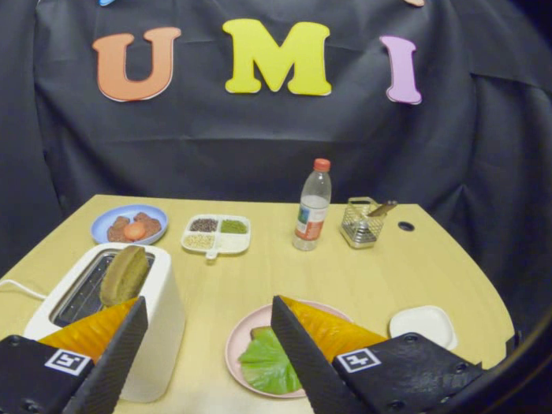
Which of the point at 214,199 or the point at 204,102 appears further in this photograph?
the point at 214,199

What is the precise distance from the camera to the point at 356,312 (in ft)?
1.386

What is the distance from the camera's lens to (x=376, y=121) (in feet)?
2.782

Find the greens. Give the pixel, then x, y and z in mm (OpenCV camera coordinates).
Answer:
[269,363], at (7, 249, 290)

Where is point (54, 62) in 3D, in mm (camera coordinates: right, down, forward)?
(-728, -580, 474)

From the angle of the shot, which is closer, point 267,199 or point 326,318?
point 326,318

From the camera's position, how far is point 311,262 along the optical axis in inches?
21.86

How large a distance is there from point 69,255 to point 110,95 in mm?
615

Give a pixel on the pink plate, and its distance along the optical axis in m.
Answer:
(235,351), 0.315 m

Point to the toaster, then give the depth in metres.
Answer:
(162, 318), 0.229 metres

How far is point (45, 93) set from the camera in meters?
0.511

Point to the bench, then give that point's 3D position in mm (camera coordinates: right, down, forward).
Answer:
(249, 279), at (-47, 165, 485)

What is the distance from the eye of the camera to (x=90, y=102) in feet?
2.032

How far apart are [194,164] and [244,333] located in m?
0.657

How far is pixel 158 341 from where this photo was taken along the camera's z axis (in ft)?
0.697

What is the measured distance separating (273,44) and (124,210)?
76.7cm

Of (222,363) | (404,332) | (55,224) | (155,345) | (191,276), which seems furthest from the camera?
(55,224)

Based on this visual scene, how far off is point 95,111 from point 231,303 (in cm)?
80.7

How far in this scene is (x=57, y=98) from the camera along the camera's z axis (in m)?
0.545

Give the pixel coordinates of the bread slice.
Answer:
[124,274]

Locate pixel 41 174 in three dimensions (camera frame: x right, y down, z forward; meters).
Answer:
(-0.811, -0.118, 0.602)

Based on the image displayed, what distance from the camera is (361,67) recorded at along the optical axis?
75.2 cm
